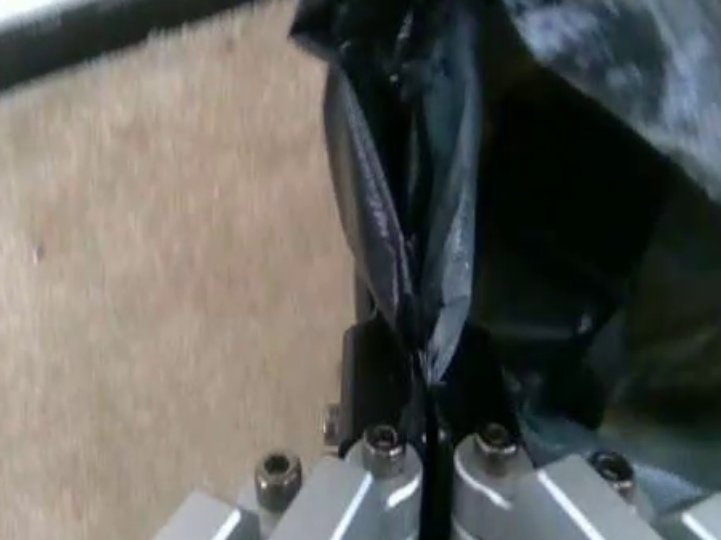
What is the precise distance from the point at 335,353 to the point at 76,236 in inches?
9.89

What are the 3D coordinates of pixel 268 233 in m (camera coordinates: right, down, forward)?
(-0.083, -0.025, 0.476)

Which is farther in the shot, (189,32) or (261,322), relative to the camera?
(189,32)

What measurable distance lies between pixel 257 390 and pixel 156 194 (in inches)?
6.86

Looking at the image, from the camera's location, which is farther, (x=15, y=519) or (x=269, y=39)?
(x=269, y=39)

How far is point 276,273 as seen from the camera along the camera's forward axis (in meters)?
0.463

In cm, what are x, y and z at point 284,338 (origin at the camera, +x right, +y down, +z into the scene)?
(-6.4, 4.5, 44.3)

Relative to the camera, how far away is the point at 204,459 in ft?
1.338

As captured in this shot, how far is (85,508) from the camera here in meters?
0.396

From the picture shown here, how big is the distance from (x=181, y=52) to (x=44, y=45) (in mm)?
125

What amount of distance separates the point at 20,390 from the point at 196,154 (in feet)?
0.704

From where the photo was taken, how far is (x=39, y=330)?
1.452 ft

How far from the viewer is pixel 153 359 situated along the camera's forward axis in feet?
1.429

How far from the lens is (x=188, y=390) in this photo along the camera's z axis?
42.7cm

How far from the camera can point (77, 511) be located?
0.394 meters

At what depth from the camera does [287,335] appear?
444mm

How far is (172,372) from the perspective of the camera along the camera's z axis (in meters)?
0.432

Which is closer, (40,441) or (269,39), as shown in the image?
(40,441)

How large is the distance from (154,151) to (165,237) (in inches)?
2.79

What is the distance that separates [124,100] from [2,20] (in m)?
0.109

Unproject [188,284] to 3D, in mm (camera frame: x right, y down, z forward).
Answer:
(-151, 10, 459)
